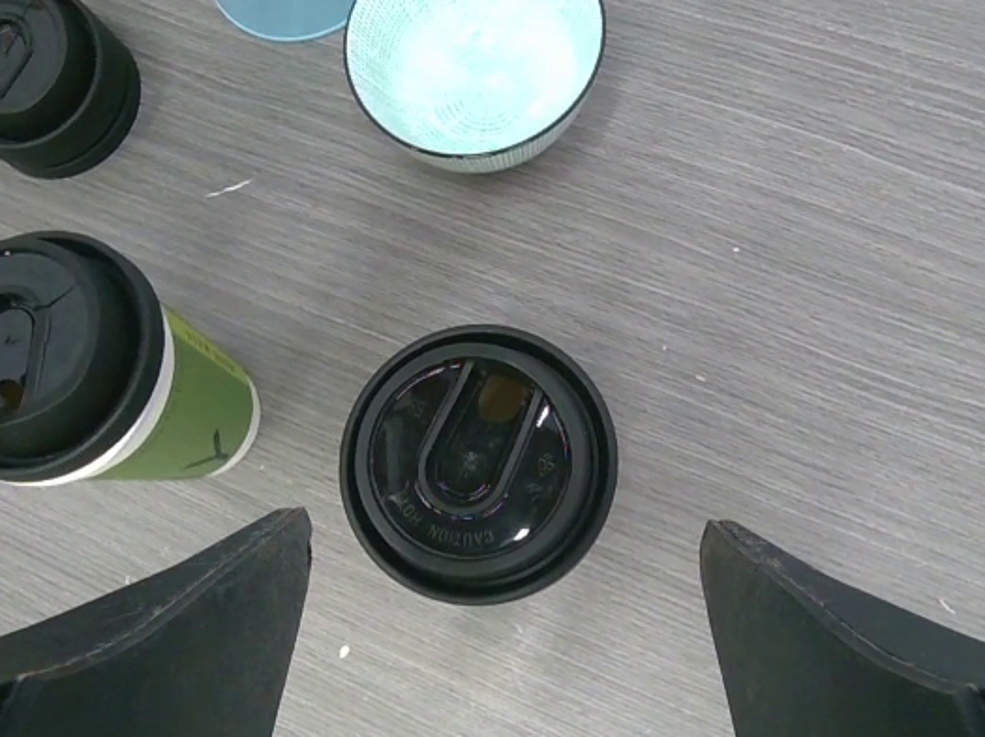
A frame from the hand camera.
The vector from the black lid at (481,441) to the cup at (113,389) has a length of 126 millimeters.
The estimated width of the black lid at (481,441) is 86 millimeters.
